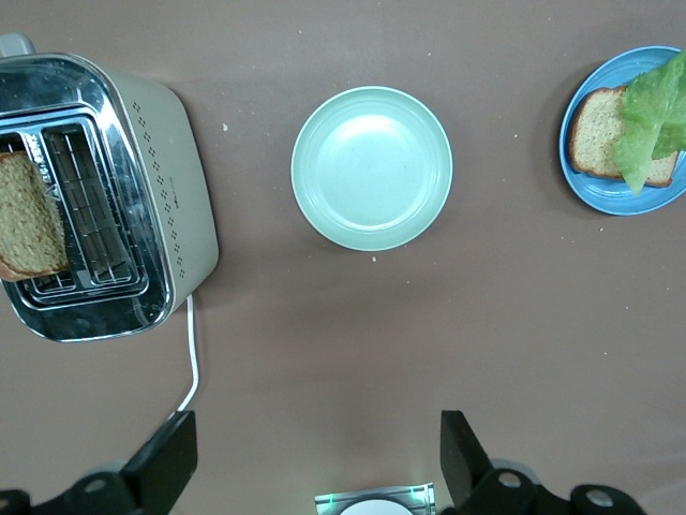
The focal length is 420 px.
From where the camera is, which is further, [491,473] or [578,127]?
[578,127]

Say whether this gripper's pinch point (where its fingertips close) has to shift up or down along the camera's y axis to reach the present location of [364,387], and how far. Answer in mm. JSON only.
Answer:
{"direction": "down", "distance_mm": 126}

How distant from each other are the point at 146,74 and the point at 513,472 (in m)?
0.556

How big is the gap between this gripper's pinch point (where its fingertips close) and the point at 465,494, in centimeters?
6.6

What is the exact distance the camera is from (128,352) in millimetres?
596

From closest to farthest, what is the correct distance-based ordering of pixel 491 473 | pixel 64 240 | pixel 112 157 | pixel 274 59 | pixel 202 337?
pixel 491 473 → pixel 112 157 → pixel 64 240 → pixel 274 59 → pixel 202 337

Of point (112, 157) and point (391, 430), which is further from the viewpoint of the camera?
point (391, 430)

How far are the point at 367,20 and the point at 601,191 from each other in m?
0.367

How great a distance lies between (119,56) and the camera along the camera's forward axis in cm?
48.9

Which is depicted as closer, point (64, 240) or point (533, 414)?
point (64, 240)

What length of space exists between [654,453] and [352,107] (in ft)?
2.349

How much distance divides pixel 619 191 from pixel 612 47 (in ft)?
0.575

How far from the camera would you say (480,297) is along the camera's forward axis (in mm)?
585

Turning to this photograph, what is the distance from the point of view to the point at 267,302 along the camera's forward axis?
580mm

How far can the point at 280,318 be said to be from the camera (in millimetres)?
586

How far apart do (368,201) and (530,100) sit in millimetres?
236

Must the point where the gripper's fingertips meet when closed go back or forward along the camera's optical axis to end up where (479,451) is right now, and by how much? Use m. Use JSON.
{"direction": "back", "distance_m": 0.044}

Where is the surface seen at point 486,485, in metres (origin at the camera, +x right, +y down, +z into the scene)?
(0.035, 0.056, 0.103)

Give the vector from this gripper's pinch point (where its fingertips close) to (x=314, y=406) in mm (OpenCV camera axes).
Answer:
(-38, 156, 463)

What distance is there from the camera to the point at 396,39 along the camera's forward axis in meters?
0.491

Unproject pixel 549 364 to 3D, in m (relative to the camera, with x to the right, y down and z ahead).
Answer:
(0.303, 0.153, 0.617)

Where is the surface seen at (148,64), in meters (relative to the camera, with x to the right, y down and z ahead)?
(-0.237, -0.235, 0.492)

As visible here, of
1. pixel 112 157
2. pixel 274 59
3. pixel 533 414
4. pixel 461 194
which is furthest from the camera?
pixel 533 414

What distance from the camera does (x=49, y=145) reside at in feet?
1.139

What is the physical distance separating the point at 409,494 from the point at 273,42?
2.272 feet

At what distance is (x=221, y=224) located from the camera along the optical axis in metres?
0.548

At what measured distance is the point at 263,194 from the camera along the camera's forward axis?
0.538 m
